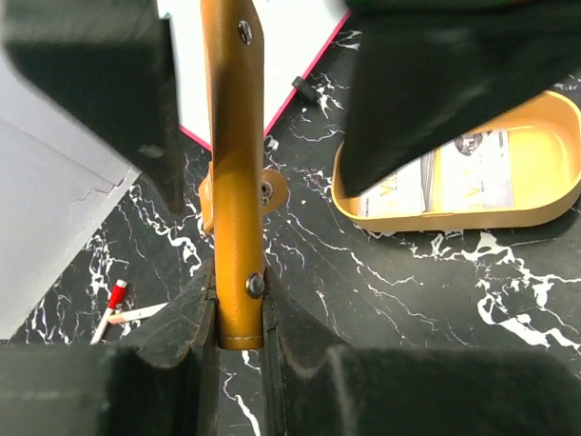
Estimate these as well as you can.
**Camera distance of the surface at (122, 84), in millimetres?**
63 millimetres

**How far off is the surface at (9, 155) from whoever took this picture, in millimetres?**
535 millimetres

**The surface at (258, 199) is how far from the camera, in millimetres?**
117 millimetres

**the surface at (514, 252) further than 500 millimetres from cam
Return a boolean.**
false

**Can you tell if the surface at (497, 280) is more than 210 millimetres away from the camera? Return a boolean.**
true

**The surface at (554, 266) or the surface at (394, 289): which one is nearer the camera?**
the surface at (554, 266)

